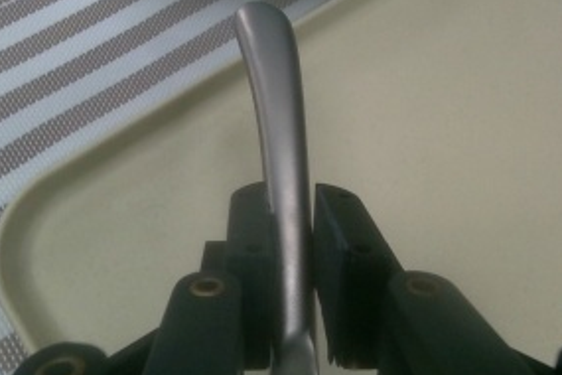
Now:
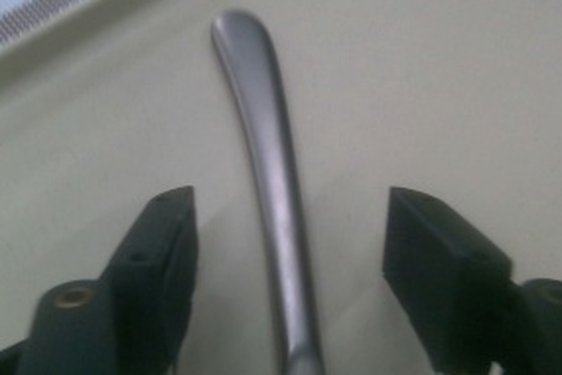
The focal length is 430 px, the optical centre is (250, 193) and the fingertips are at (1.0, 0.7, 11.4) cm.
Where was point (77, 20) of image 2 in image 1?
[171, 106]
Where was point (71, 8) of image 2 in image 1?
[167, 97]
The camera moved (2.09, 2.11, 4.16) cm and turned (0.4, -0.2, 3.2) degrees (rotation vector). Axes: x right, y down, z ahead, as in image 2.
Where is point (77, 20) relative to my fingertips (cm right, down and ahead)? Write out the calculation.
Same point in image 1: (171, 106)
Lens distortion: small
Without the rotation = (171, 106) rotated by (-0.4, 0.2, -3.2) degrees = (168, 114)
Disparity in y = 114 - 20 = 94 px
Pixels from centre = 114 - 193 = -79 px
Depth = (focal length * move down - pixels from centre * move ahead) / disparity = (430 * 2.11 - (-79) * 4.16) / 94 = (907.3 - (-328.64)) / 94 = 1235.94 / 94 = 13.1 cm
Right of the camera = (x - centre x) * depth / focal length = (77 - 250) * 13.1 / 430 = -5.3 cm
Down from the camera = (y - centre y) * depth / focal length = (20 - 193) * 13.1 / 430 = -5.3 cm
From the fingertips = (right, down, depth) - fingertips = (-5.3, -5.3, 13.1) - (1.0, 0.7, 11.4) = (-6.3, -6.0, 1.7) cm
If I closed now, would that point be between the fingertips? no
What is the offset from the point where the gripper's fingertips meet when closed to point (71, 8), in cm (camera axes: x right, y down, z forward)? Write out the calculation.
Same point in image 1: (167, 97)
Lens distortion: small
Without the rotation = (167, 97) rotated by (-0.4, 0.2, -3.2) degrees = (164, 105)
Disparity in y = 105 - 8 = 97 px
Pixels from centre = 105 - 193 = -88 px
Depth = (focal length * move down - pixels from centre * move ahead) / disparity = (430 * 2.11 - (-88) * 4.16) / 97 = (907.3 - (-366.08)) / 97 = 1273.38 / 97 = 13.1 cm
Right of the camera = (x - centre x) * depth / focal length = (71 - 250) * 13.1 / 430 = -5.5 cm
Down from the camera = (y - centre y) * depth / focal length = (8 - 193) * 13.1 / 430 = -5.6 cm
From the fingertips = (right, down, depth) - fingertips = (-5.5, -5.6, 13.1) - (1.0, 0.7, 11.4) = (-6.5, -6.3, 1.7) cm
If I closed now, would that point be between the fingertips? no
